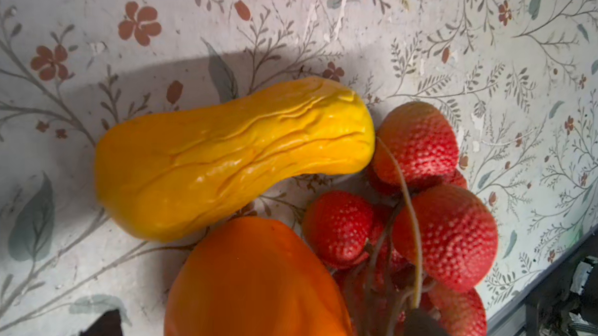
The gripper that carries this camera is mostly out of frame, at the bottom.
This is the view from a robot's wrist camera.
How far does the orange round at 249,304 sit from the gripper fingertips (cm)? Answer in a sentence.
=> The straight-line distance between the gripper tips and the orange round at 249,304 is 1.7 centimetres.
